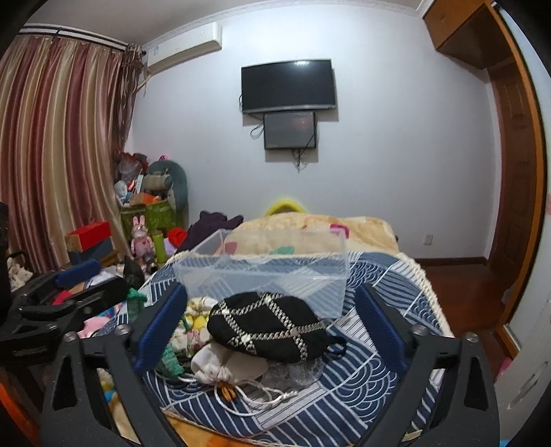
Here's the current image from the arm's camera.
(1) What's the range from the camera to the TV at column 289, row 86?
[A] 198.3 cm
[B] 135.4 cm
[C] 63.1 cm
[D] 92.5 cm
Solution: B
(2) In three-dimensional space, how far apart are the TV at column 289, row 86 and point column 378, row 337?
[A] 243.0 cm
[B] 170.8 cm
Solution: B
(3) Estimate how far from the lens point column 108, row 110 is.
[A] 139.1 cm
[B] 86.8 cm
[C] 222.9 cm
Solution: A
(4) which is nearer, point column 201, row 213 or the white drawstring bag at column 224, row 368
[A] point column 201, row 213
[B] the white drawstring bag at column 224, row 368
Solution: B
(5) Is point column 395, row 72 farther from the camera than point column 193, row 334, or is it the other way around?
[A] point column 193, row 334
[B] point column 395, row 72
Solution: B
(6) Hey, which is nearer the camera, point column 378, row 337 or the blue-and-white patterned cloth at column 379, row 389?
[A] the blue-and-white patterned cloth at column 379, row 389
[B] point column 378, row 337
Solution: B
(7) Check whether the distance from the camera to point column 405, row 249 exceeds 280 cm.
[A] No
[B] Yes
Solution: A
